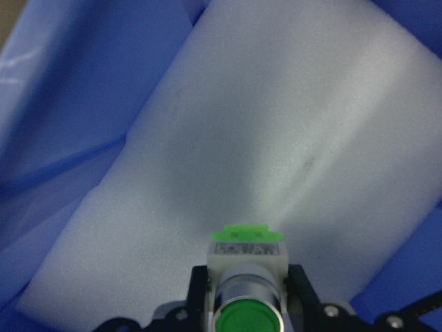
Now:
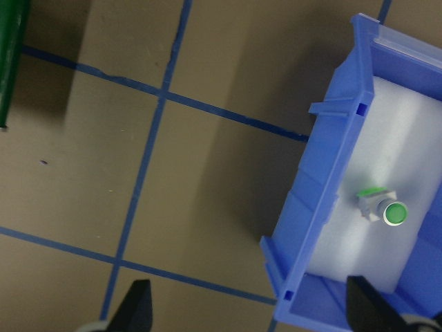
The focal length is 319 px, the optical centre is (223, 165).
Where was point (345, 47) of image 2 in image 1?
out of view
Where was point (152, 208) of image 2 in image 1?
out of view
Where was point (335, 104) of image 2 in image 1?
out of view
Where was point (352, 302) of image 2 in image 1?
on the gripper
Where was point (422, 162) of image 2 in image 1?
[376, 194]
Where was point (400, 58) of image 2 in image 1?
out of view
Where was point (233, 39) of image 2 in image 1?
out of view
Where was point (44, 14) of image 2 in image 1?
out of view
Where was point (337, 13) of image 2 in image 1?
out of view
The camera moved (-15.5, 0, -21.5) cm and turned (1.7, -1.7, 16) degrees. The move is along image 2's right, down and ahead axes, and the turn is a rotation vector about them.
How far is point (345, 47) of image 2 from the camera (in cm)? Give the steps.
Match in image 1: out of view, so can't triangulate
Depth ≈ 40.7 cm
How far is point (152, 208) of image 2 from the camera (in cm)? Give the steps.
Match in image 1: out of view, so can't triangulate
Depth ≈ 43.6 cm
